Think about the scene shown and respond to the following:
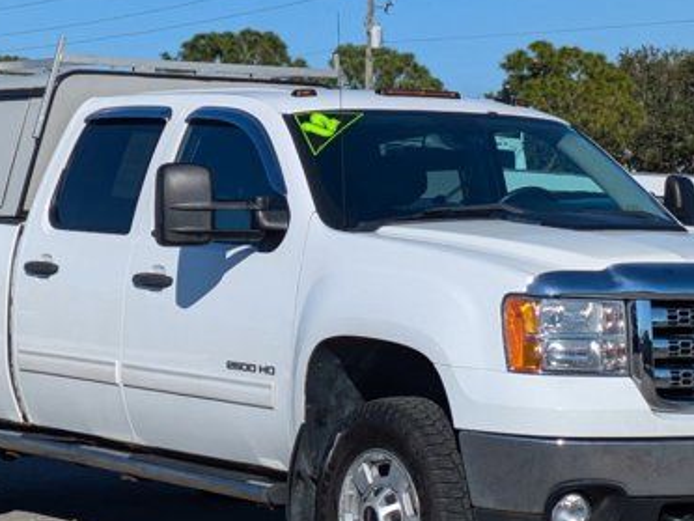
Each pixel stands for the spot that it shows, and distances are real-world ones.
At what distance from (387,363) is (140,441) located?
4.77 ft

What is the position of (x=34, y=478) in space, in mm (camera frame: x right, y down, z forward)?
(-1802, 1259, 11193)

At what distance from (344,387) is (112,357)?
130 centimetres

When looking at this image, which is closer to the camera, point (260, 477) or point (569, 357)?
point (569, 357)

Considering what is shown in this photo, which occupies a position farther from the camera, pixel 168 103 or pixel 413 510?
pixel 168 103

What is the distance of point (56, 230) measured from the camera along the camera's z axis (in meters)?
8.62

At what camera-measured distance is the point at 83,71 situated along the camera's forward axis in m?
9.18

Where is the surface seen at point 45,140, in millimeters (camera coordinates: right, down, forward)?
(-1401, -555, 9034)

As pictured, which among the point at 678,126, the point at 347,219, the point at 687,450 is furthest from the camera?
the point at 678,126

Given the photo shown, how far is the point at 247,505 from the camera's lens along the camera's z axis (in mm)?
10265

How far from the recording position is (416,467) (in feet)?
21.6

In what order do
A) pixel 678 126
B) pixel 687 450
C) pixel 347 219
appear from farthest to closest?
1. pixel 678 126
2. pixel 347 219
3. pixel 687 450

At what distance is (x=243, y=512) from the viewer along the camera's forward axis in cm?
999

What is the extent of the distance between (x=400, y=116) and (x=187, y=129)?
912 mm

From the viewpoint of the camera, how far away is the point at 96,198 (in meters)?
8.53

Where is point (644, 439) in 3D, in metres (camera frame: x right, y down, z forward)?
(0.96, 0.58, 6.27)

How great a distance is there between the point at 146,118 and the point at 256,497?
6.34ft

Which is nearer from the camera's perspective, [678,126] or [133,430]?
[133,430]

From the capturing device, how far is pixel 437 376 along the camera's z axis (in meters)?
6.91

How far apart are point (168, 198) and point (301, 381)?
0.86 metres

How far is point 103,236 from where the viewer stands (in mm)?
8333

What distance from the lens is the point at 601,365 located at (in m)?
6.34

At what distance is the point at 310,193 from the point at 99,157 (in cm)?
149
